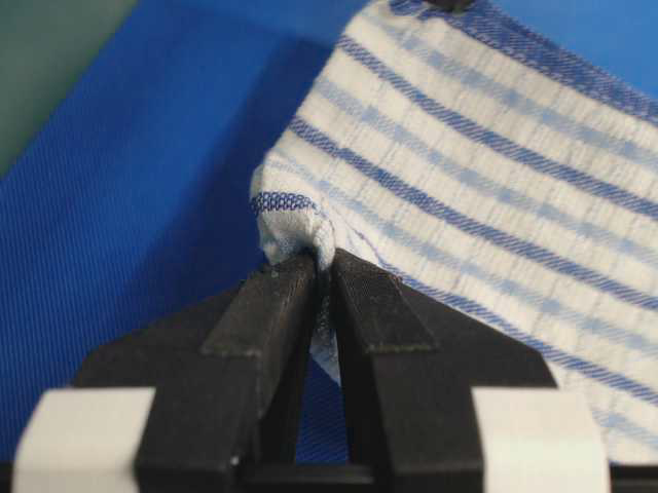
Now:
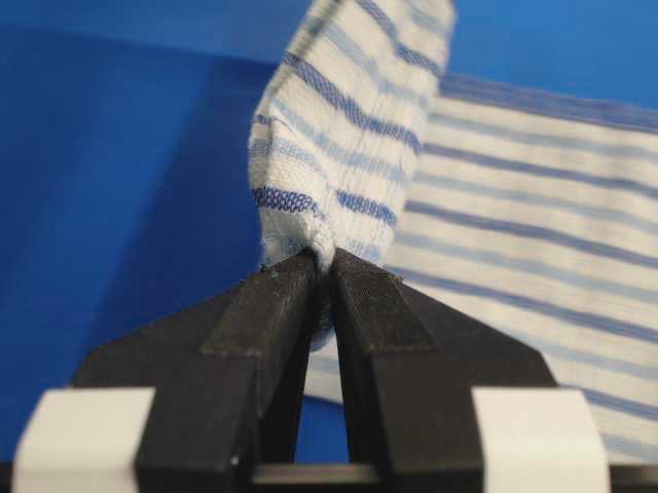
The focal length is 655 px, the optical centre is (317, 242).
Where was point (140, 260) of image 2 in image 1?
hidden
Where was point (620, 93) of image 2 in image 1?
out of view
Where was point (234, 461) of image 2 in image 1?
on the gripper
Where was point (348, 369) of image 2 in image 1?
on the gripper
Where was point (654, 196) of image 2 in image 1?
out of view
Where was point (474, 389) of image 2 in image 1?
on the gripper
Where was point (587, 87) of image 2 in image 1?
out of view
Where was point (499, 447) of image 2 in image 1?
on the gripper
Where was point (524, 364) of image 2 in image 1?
on the gripper
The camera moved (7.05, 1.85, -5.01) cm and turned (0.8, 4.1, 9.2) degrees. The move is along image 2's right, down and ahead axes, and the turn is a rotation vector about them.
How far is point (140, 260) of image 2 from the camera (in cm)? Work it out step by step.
Same point in image 1: hidden, so can't triangulate
Depth ≈ 24.3 cm
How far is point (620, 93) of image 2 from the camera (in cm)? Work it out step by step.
Same point in image 1: out of view, so can't triangulate
Depth ≈ 25.5 cm
